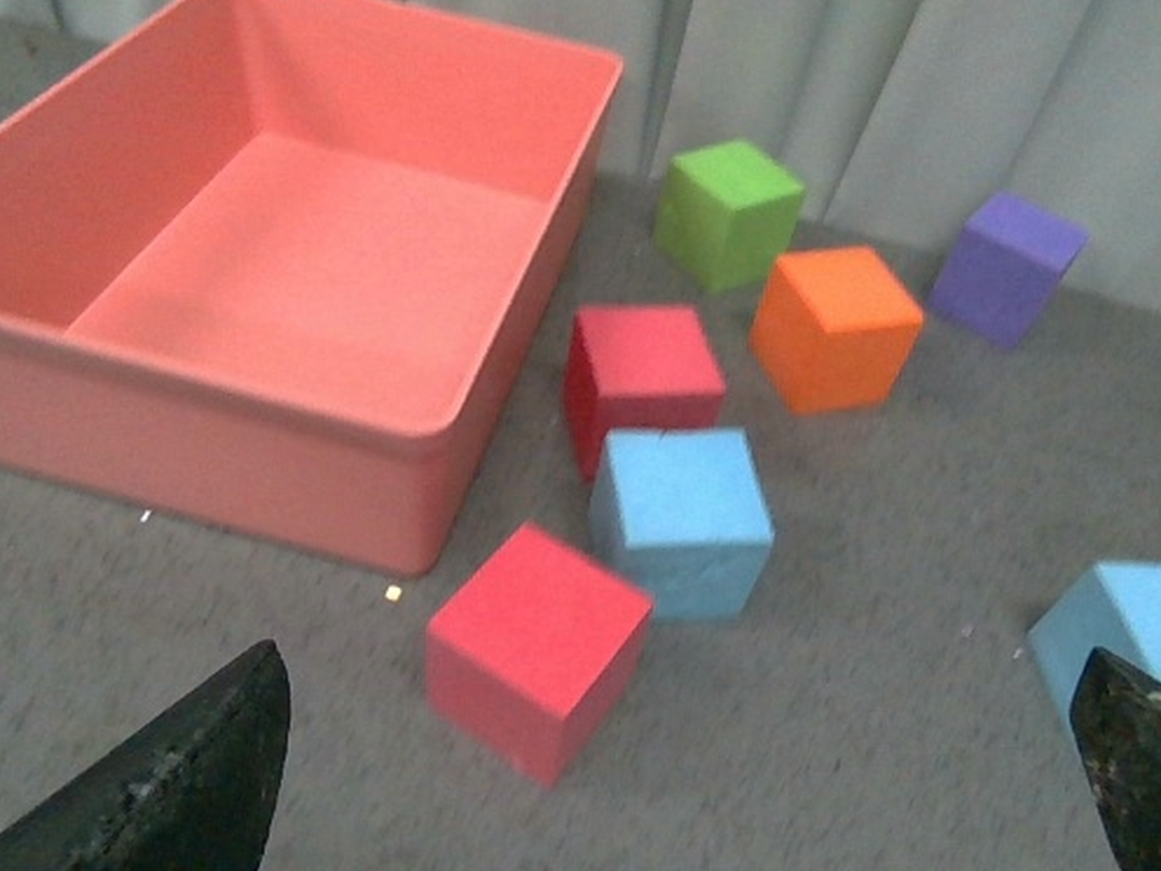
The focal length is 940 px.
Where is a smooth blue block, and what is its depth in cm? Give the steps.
Pixel: (677, 513)
Edge pixels: (680, 432), (684, 619)
Apparent size = √((684 − 680)² + (619 − 432)²) = 187 px
True size ≈ 8.0 cm
Depth = focal length × true size ÷ apparent size = 940 × 8.0 ÷ 187 = 40.2 cm
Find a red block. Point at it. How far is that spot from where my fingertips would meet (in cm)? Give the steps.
Where the fingertips would meet: pixel (681, 679), depth ≈ 10.2 cm
Red block: pixel (532, 647), depth ≈ 31.8 cm
Ahead = object depth − fingertip depth = 31.8 − 10.2 = 21.6 cm
Right of the fingertips ≈ -2.9 cm
Down from the fingertips ≈ 2.8 cm
Total distance = √(ahead² + right² + down²) = √(21.6² + (-2.9)² + 2.8²) = 22.0 cm
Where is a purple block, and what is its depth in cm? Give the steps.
Pixel: (1017, 249)
Edge pixels: (976, 330), (1038, 207)
Apparent size = √((1038 − 976)² + (330 − 207)²) = 138 px
True size ≈ 7.9 cm
Depth = focal length × true size ÷ apparent size = 940 × 7.9 ÷ 138 = 53.8 cm
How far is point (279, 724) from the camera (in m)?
0.098
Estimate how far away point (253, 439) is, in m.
0.340
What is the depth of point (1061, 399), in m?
0.552
